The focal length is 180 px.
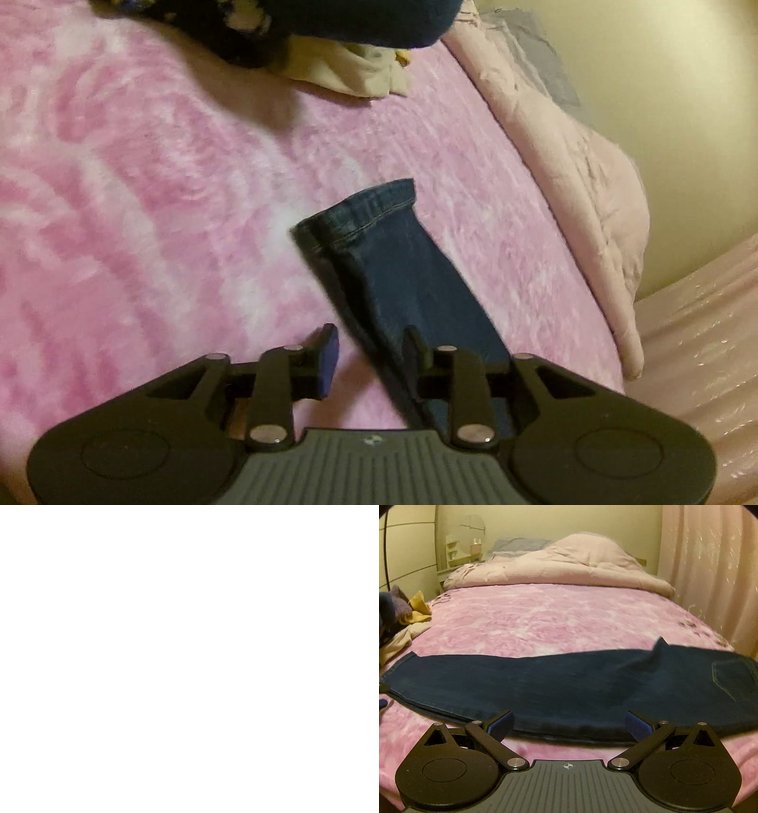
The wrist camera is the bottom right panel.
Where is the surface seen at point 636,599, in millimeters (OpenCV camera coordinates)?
(328, -330, 758)

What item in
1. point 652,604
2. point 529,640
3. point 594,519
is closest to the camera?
point 529,640

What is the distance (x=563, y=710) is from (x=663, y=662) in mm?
207

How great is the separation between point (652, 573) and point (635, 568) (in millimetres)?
1024

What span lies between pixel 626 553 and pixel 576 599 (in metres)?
0.996

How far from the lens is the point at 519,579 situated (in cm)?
93.6

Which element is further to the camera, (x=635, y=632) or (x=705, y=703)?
(x=635, y=632)

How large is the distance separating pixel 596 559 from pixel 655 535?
4.448 ft

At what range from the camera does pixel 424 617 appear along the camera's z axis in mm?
483

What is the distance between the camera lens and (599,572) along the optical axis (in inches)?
36.48

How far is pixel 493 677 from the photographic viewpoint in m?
0.258

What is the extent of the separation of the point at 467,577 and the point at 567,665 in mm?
1132

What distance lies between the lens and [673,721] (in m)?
0.185

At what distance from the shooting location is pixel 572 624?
0.486 m

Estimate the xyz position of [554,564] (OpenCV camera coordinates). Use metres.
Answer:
(-0.083, -0.629, 0.944)

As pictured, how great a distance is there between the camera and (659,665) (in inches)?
11.23

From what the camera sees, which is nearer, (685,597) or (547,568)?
(547,568)

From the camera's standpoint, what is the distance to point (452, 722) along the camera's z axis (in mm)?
179

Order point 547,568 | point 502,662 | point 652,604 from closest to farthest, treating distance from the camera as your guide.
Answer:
point 502,662 → point 652,604 → point 547,568

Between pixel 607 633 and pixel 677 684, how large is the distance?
23.8 cm

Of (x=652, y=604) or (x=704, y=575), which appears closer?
(x=652, y=604)

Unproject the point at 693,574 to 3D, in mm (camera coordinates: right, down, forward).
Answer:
(1152, -860, 1153)

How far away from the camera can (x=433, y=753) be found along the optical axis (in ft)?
0.163
